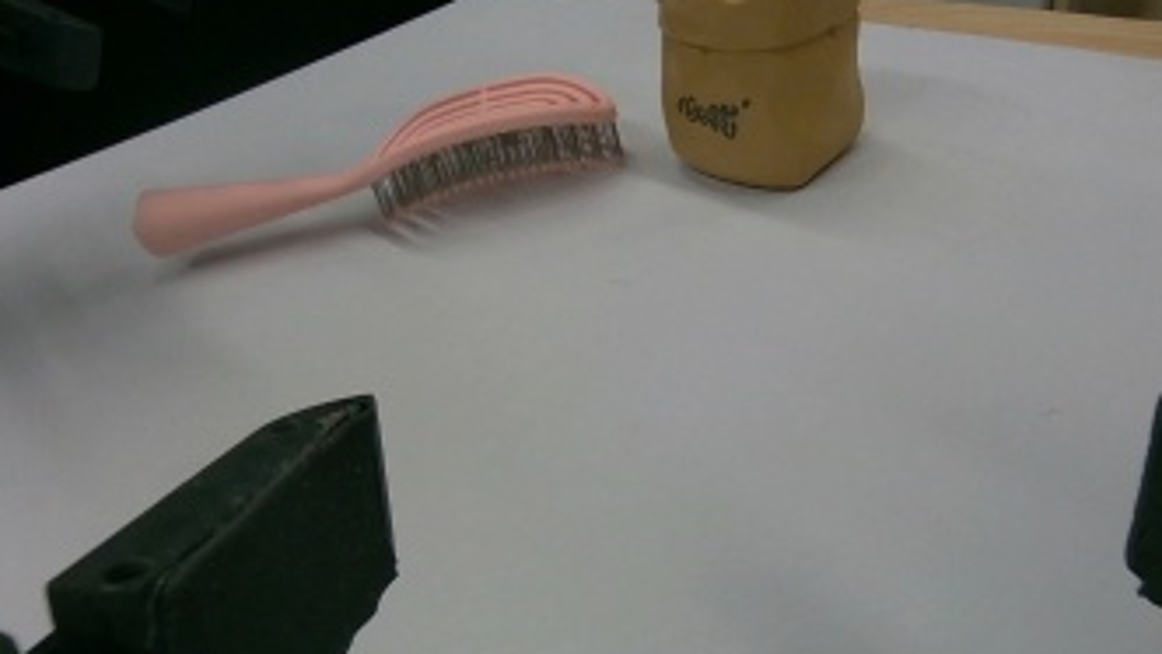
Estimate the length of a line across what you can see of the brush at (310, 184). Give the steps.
Physical span: about 22.6 cm
Edge pixels: (133, 229), (615, 107)
Span in pixels = sqrt((615 - 133)^2 + (229 - 107)^2) = 497 px
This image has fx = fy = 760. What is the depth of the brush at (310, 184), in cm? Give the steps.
Depth = focal length * physical span / span in pixels = 760 * 22.6 / 497 = 34.6 cm
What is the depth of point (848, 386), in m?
0.22
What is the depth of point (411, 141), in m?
0.34
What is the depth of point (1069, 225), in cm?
26.1
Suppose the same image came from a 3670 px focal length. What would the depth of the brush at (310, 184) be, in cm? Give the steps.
Depth = focal length * physical span / span in pixels = 3670 * 22.6 / 497 = 166.9 cm
